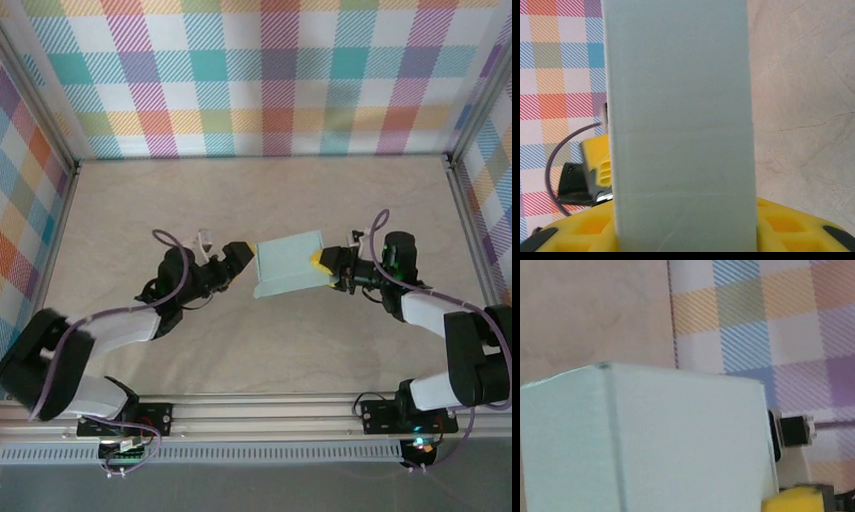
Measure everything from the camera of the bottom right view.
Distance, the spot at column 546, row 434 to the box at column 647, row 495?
about 1.5 inches
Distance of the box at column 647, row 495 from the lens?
about 4.9 inches
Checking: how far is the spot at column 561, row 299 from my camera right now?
about 13.9 inches
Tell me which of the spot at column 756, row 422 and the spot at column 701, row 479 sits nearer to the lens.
the spot at column 701, row 479
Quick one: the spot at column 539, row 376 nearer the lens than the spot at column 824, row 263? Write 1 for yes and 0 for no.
1
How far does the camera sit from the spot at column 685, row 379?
about 6.3 inches
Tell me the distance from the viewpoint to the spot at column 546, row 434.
about 4.9 inches
